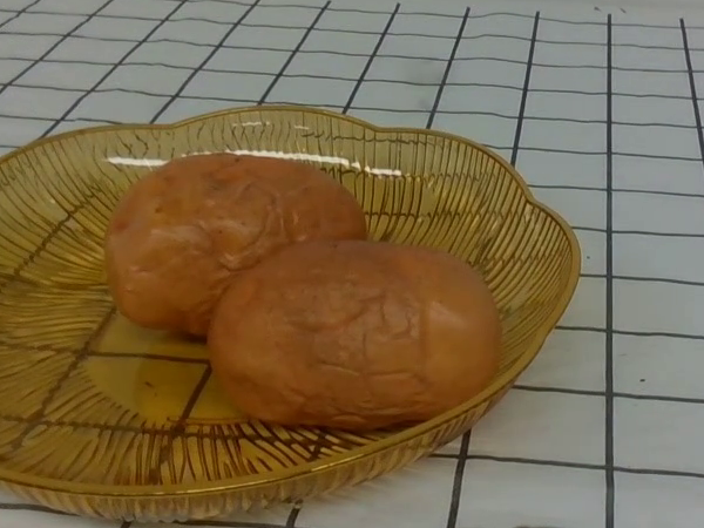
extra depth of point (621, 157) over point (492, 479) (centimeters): 19.6
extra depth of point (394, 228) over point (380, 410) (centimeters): 12.3
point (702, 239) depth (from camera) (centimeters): 46.5
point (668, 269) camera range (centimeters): 44.4
